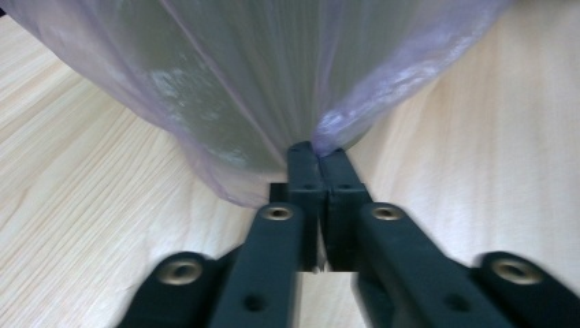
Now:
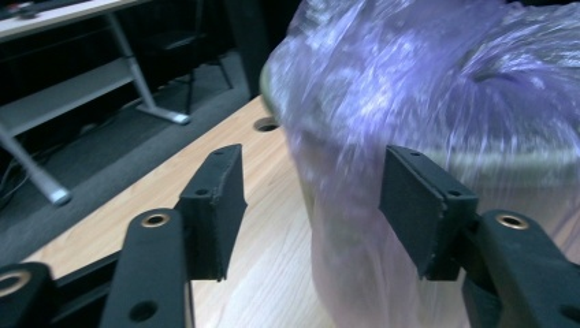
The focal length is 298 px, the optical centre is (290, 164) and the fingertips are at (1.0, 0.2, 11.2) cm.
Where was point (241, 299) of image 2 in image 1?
[53, 178]
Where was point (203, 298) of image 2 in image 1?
out of view
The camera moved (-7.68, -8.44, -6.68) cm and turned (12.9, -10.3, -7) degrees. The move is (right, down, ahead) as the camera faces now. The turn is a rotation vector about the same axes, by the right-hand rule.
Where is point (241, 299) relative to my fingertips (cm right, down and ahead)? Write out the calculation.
Match in image 1: (53, 178)
Lens distortion: small
Corrected for the turn = (53, 178) rotated by (-12.9, 10.3, 7) degrees = (122, 218)
Disparity in x = 122 - 241 = -119 px
Pixels from centre = 122 - 290 = -168 px
Depth = (focal length * move right - pixels from centre * move ahead) / disparity = (298 * (-7.68) - (-168) * (-6.68)) / (-119) = (-2288.64 - 1122.24) / (-119) = -3410.88 / (-119) = 28.7 cm
Right of the camera ~ -4.7 cm
Down from the camera ~ 13.2 cm
From the fingertips = (right, down, depth) - fingertips = (-4.7, 13.2, 28.7) - (1.0, 0.2, 11.2) = (-5.7, 13.0, 17.5) cm
Would the fingertips close on that exact spot? no
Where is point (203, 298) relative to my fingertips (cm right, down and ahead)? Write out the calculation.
Match in image 1: out of view, so can't triangulate
Estimated depth ~ 28.8 cm
Right of the camera ~ -8.5 cm
Down from the camera ~ 13.1 cm
From the fingertips = (right, down, depth) - fingertips = (-8.5, 13.1, 28.8) - (1.0, 0.2, 11.2) = (-9.5, 12.9, 17.6) cm
Would the fingertips close on that exact spot? no
